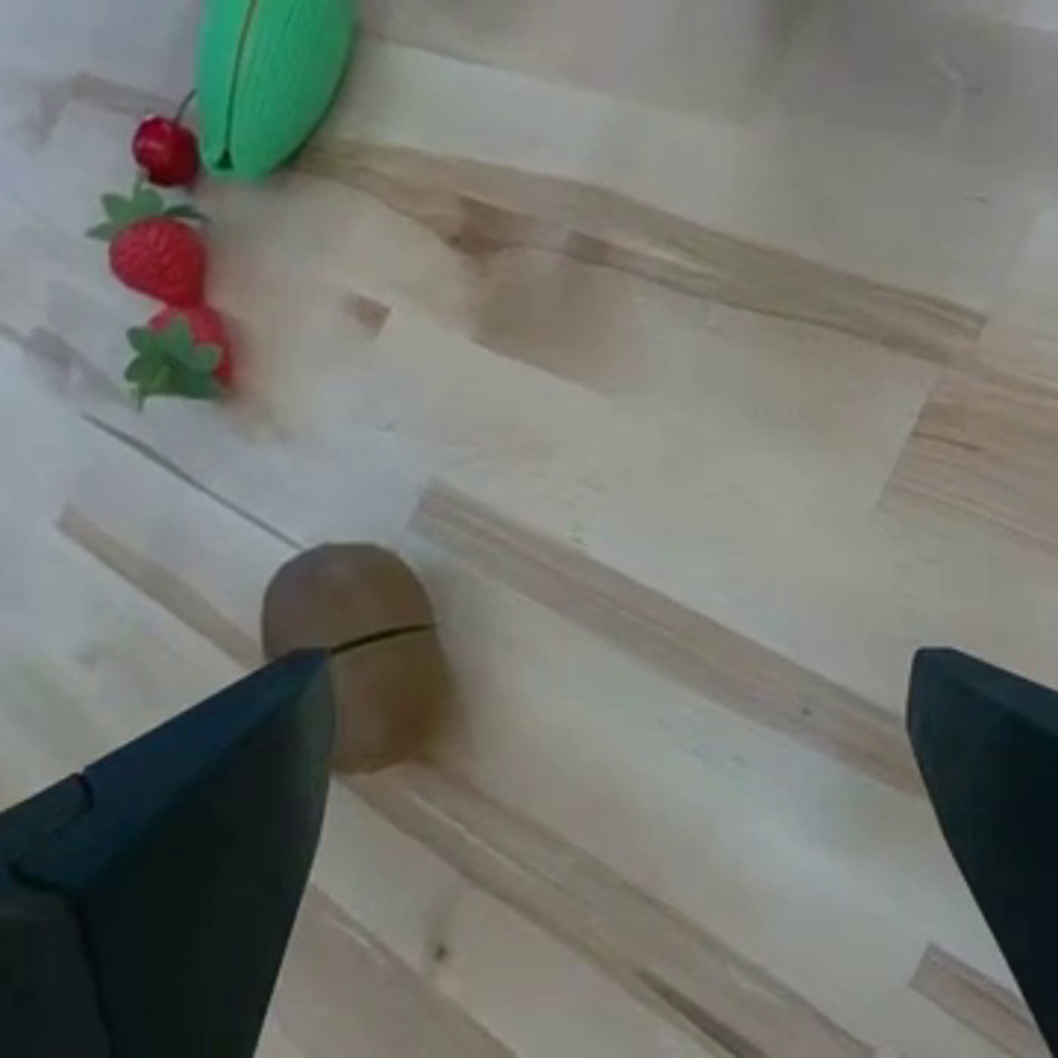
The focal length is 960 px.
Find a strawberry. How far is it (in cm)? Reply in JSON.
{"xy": [157, 248], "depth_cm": 34.4}
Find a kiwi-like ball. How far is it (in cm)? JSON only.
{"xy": [345, 598], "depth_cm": 26.1}
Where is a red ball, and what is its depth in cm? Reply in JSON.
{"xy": [163, 142], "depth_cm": 36.0}
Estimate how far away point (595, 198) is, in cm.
29.4
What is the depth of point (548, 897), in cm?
26.3
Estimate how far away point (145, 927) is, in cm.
6.3
